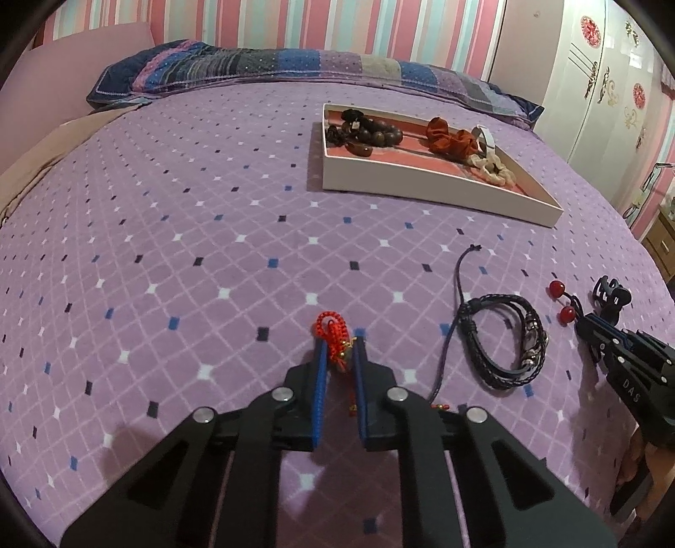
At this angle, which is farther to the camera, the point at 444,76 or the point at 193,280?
the point at 444,76

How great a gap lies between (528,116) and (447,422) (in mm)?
1541

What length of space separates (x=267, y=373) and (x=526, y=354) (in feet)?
0.499

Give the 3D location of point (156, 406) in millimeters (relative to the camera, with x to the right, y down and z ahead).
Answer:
(-90, 65, 94)

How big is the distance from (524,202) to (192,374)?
354 mm

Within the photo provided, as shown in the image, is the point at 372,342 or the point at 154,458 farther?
the point at 372,342

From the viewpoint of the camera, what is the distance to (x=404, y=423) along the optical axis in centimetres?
6.6

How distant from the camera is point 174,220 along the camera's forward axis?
0.187m

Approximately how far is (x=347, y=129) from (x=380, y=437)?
378mm

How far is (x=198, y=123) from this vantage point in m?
0.382

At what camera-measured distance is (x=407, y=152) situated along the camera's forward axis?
33.3 cm

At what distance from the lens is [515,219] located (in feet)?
0.864

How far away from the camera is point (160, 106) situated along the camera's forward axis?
1.740ft

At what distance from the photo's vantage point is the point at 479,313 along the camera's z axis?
0.157 metres

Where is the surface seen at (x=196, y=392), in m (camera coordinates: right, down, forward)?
(-0.069, 0.057, 0.105)

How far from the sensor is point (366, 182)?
0.231m

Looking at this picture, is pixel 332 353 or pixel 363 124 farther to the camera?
pixel 363 124
